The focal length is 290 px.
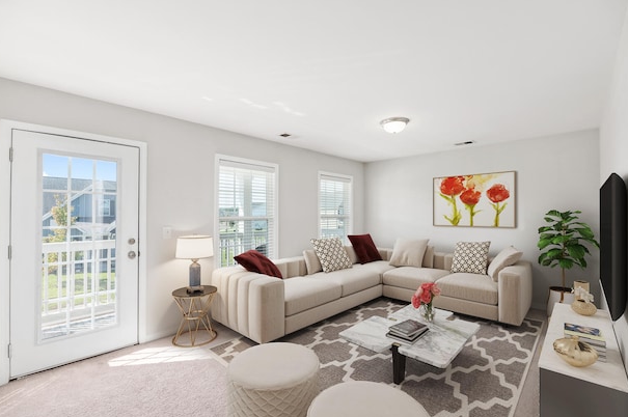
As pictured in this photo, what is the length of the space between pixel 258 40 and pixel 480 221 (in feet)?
13.8

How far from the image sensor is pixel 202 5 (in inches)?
61.9

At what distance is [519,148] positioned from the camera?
426 centimetres

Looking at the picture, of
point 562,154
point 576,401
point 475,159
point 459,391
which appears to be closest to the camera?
point 576,401

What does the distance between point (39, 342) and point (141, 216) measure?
51.9 inches

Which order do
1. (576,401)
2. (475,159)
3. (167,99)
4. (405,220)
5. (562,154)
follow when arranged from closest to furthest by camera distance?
(576,401), (167,99), (562,154), (475,159), (405,220)

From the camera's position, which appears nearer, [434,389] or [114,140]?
[434,389]

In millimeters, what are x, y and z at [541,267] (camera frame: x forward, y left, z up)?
(4082, -3198, -826)

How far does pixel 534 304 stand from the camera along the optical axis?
13.5 ft

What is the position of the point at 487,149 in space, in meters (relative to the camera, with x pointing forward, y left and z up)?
(4.55, -2.70, 0.91)

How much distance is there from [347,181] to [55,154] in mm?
4308

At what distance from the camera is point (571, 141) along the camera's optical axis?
3.87 metres

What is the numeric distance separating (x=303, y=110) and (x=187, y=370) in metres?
2.70

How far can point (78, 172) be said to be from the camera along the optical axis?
8.94 feet

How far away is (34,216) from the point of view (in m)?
2.49

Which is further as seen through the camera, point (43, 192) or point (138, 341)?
point (138, 341)

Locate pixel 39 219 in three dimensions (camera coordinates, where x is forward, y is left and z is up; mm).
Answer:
(2518, 2331, -94)

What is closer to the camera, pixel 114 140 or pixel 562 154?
pixel 114 140

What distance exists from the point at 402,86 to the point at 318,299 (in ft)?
7.80

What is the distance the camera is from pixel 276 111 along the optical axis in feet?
10.3

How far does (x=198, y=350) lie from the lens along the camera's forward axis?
2.91 metres

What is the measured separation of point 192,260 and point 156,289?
1.53 feet

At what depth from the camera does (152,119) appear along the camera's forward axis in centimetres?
319
